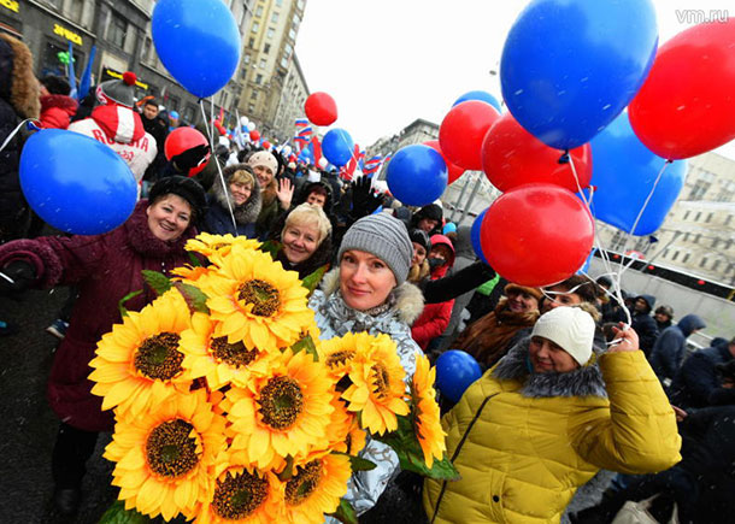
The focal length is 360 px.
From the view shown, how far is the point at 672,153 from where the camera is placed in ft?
5.19

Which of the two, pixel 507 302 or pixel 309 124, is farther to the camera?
pixel 309 124

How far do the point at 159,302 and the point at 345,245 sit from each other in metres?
0.91

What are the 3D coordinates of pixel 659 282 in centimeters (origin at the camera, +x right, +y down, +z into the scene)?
(1030, 72, 1257)

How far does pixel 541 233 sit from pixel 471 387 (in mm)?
1031

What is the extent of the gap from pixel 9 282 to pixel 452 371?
2.29 m

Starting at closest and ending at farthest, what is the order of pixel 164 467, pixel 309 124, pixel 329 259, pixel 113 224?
1. pixel 164 467
2. pixel 113 224
3. pixel 329 259
4. pixel 309 124

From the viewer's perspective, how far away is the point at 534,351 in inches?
75.5

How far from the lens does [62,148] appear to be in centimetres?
139

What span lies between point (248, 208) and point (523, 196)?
8.20 ft

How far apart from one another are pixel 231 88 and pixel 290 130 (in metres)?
39.8

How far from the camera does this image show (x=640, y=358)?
143 centimetres

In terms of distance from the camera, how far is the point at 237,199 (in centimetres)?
327

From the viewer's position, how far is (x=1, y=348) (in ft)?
9.64

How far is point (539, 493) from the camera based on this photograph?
173 centimetres

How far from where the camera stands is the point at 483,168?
6.88ft

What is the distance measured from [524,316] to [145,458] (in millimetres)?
2655

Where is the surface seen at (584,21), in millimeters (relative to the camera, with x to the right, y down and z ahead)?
(766, -849, 1256)

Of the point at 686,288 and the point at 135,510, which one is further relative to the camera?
the point at 686,288

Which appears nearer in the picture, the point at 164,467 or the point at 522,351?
the point at 164,467

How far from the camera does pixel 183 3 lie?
2.35 metres

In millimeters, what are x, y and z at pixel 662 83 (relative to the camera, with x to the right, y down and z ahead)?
(1212, -734, 1467)

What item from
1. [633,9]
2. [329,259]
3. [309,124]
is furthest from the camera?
[309,124]
